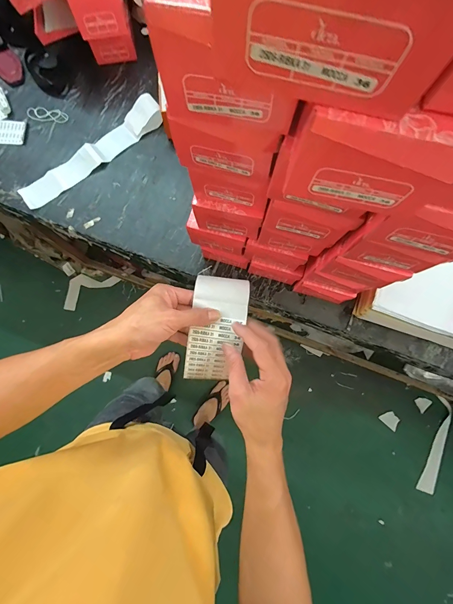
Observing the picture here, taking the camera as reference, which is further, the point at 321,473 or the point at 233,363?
the point at 321,473

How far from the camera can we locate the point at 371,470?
1351mm

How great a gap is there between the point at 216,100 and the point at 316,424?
1.513m

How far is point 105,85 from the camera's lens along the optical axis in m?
0.875

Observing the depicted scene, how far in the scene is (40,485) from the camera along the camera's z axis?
0.306 meters

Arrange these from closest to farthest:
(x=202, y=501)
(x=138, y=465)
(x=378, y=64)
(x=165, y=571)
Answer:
(x=378, y=64), (x=165, y=571), (x=138, y=465), (x=202, y=501)

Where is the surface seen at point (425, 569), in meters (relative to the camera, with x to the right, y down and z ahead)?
(0.852, 1.148, 1.233)

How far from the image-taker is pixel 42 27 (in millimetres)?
787

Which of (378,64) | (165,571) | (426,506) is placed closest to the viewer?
(378,64)

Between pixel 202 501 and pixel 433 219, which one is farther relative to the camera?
pixel 202 501

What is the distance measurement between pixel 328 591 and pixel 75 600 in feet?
5.316

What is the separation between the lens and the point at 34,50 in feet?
2.937

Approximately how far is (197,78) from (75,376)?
1.079ft

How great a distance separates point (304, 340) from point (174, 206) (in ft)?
2.712

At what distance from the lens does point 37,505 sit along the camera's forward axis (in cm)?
27.5

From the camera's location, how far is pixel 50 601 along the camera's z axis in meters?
0.191

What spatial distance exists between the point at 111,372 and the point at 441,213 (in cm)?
146.6

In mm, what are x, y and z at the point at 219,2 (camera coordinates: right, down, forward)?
(-3, -140, 135)

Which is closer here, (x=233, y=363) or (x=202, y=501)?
(x=233, y=363)

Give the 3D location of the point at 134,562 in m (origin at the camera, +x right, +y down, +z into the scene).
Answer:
(-0.078, 0.220, 0.242)

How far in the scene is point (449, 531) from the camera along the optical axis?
124.5 cm

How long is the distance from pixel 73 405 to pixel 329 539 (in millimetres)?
1341

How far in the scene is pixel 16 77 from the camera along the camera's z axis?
0.912 meters
